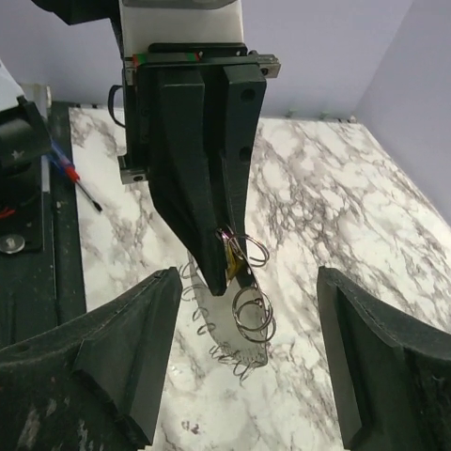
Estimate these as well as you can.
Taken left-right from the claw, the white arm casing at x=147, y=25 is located 0.04 m to the left.
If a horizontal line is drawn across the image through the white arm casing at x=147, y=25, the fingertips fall below it.
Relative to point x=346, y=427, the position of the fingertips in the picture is higher.
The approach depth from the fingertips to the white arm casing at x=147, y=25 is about 0.09 m.
